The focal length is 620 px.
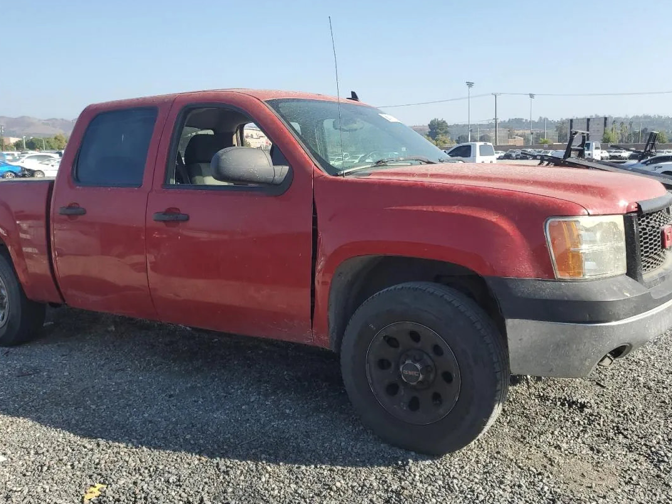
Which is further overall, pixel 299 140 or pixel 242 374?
pixel 242 374

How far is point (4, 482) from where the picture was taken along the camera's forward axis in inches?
117

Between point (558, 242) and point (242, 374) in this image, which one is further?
point (242, 374)

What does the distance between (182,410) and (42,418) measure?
839 mm

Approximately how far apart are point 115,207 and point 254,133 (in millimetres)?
1086

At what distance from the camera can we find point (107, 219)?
414cm

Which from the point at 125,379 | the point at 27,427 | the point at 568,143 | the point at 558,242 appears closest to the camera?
the point at 558,242

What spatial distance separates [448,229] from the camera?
2917mm

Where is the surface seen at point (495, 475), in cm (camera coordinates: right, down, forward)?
(75, 106, 295)

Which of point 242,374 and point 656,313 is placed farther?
point 242,374

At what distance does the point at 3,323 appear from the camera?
504cm

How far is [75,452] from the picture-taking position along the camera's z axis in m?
3.22

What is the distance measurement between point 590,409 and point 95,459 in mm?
2767

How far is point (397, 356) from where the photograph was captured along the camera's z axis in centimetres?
314

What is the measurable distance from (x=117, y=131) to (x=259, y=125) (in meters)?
1.31

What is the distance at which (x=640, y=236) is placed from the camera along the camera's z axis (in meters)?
3.07

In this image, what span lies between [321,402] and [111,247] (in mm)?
1760

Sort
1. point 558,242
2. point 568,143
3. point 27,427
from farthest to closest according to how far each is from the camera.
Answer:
1. point 568,143
2. point 27,427
3. point 558,242

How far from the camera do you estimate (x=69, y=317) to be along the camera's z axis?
604 cm

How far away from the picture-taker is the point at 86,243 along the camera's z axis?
427 centimetres

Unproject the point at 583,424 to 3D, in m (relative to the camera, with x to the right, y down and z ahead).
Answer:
(1.36, 0.95, 3.46)

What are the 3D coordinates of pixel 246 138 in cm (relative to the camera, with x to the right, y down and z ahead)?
(-63, -80, 430)

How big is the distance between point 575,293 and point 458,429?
0.86 meters
